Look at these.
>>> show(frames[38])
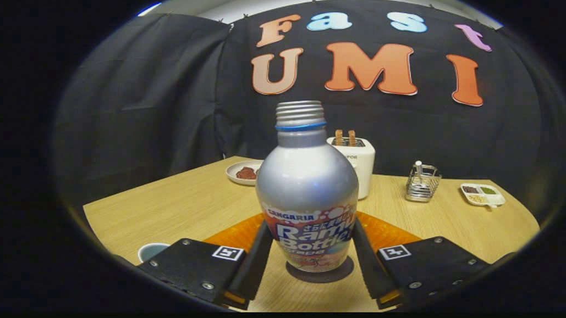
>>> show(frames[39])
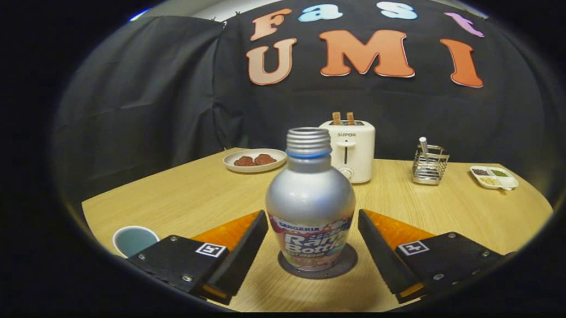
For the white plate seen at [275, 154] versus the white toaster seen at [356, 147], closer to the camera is the white toaster.
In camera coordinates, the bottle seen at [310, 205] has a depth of 11.3 cm.
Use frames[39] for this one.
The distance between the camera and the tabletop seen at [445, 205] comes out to 23.9 cm.
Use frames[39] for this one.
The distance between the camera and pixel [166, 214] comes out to 31.1 cm.
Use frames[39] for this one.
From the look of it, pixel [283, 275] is 17.3 cm from the camera.
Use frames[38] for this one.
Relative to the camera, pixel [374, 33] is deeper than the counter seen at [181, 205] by 9.6 cm.
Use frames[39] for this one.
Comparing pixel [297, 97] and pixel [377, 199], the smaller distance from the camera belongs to pixel [377, 199].
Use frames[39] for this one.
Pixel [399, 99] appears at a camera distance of 54.9 cm.
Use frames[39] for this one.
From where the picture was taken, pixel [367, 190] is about 37.2 cm away.
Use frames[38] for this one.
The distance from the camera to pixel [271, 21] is 70.3 cm.
